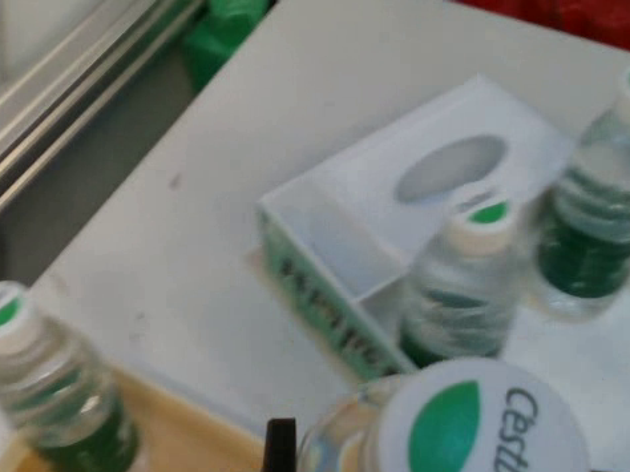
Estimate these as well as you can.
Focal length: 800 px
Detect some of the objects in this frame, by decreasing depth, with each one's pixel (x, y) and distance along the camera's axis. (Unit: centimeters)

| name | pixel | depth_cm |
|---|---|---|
| green plastic object | [226, 24] | 86.7 |
| white tissue box | [339, 237] | 55.4 |

